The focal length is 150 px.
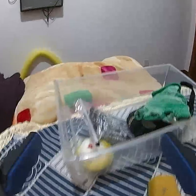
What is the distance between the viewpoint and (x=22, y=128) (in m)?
0.27

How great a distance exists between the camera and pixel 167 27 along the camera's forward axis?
1.66 m

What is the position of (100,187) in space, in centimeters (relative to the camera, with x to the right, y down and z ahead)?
(0.3, 12.4, 18.1)

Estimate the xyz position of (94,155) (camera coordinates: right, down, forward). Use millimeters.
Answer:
(-4, 59, 146)

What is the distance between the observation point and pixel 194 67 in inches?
75.96

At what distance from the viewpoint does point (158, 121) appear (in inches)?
7.67

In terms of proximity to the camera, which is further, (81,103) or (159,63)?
(159,63)

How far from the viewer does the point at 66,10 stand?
1225 millimetres

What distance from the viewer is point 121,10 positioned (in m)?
1.39

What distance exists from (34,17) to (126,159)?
1.42m

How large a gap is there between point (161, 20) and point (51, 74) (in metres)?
1.59

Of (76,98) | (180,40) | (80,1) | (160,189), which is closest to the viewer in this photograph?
(160,189)

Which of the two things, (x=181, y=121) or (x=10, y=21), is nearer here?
(x=181, y=121)

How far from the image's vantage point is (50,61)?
1425 mm

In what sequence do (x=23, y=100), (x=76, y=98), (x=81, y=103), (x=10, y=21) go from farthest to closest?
(x=10, y=21) > (x=23, y=100) > (x=76, y=98) > (x=81, y=103)

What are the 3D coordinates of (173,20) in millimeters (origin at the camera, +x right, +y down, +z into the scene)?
(992, -1016, 1628)

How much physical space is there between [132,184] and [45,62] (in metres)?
1.44

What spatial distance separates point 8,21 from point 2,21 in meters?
0.06

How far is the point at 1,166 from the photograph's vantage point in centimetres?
6.6

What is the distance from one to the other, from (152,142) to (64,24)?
1.41m

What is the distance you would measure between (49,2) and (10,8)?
0.38 m

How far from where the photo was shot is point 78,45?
1.45 metres

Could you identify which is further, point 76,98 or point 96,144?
point 76,98
